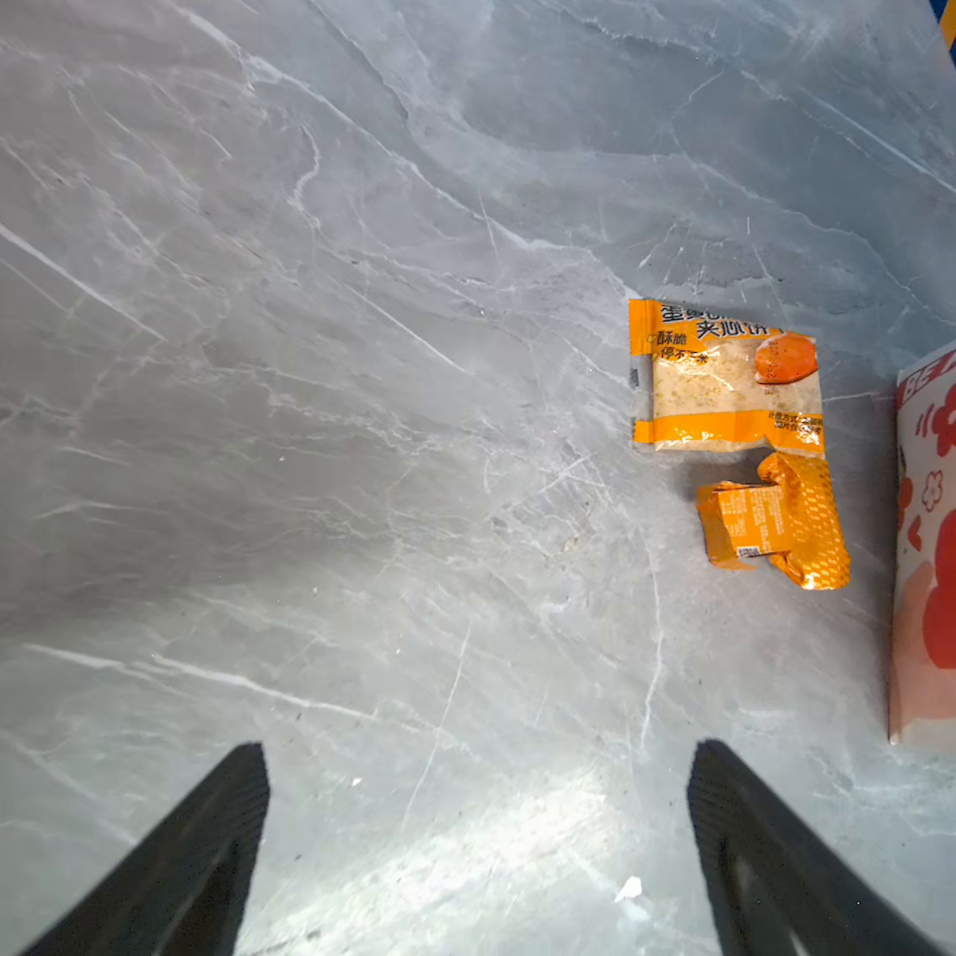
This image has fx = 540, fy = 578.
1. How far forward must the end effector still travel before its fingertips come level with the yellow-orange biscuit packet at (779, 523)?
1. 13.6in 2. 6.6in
2.
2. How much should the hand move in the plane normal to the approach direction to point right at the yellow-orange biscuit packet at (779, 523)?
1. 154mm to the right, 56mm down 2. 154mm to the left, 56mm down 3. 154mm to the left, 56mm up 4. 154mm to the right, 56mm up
1.
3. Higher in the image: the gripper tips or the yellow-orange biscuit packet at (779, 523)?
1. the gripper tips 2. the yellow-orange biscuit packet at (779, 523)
2.
